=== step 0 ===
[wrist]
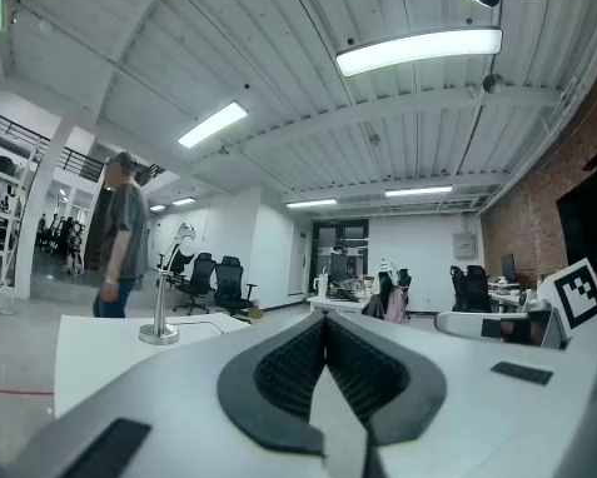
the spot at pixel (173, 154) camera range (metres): 3.14
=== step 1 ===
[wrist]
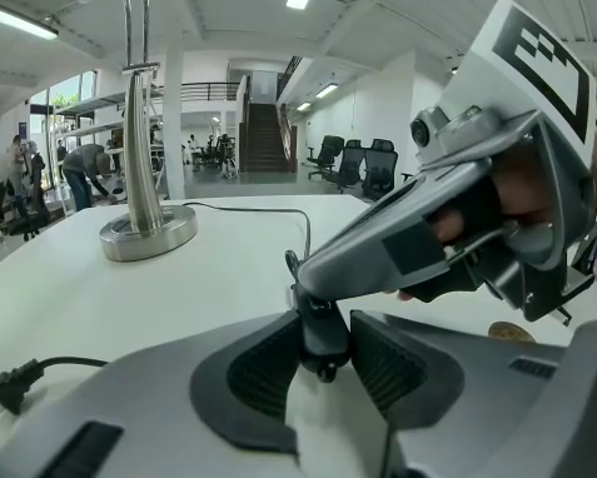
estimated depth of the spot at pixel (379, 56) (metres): 2.27
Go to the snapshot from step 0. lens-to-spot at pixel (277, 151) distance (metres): 2.93
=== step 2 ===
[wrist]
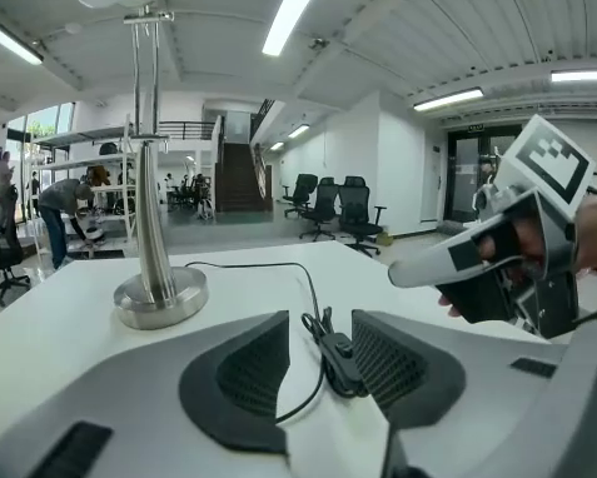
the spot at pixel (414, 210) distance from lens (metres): 3.54
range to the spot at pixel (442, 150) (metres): 3.51
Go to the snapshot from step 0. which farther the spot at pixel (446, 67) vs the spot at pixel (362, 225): spot at pixel (362, 225)
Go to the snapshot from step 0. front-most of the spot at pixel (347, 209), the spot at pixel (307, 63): spot at pixel (307, 63)
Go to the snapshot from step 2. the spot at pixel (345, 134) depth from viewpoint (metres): 3.55
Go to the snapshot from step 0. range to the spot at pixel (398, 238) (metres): 4.54
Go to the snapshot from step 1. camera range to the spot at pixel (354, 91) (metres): 3.43
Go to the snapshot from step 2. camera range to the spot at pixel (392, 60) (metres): 1.77
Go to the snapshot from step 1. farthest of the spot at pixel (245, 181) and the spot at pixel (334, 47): spot at pixel (245, 181)
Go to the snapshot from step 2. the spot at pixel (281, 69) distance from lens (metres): 2.32
